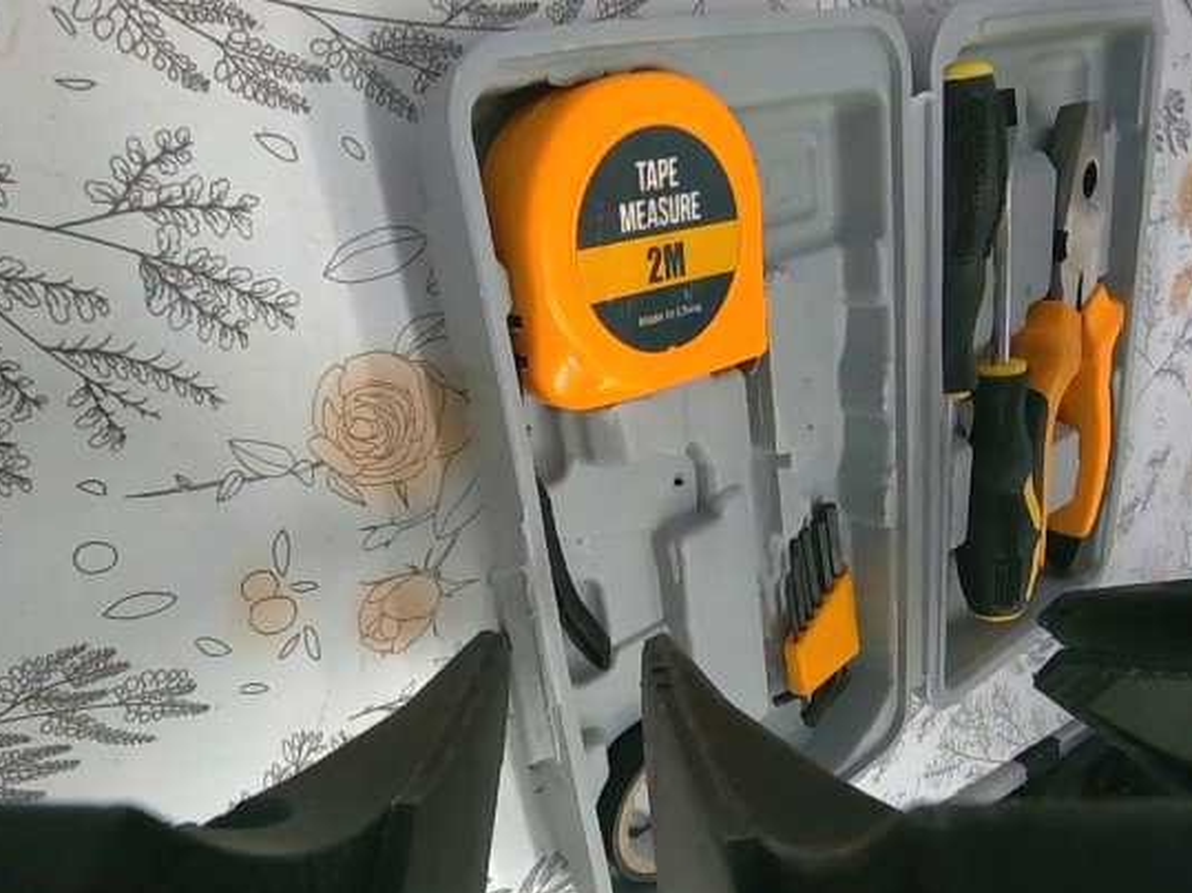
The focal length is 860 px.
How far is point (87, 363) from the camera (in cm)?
13.4
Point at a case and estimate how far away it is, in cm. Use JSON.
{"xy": [682, 487], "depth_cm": 20.0}
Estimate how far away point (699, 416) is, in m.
0.19
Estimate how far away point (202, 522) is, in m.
0.15
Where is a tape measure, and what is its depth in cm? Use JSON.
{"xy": [622, 177], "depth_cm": 15.1}
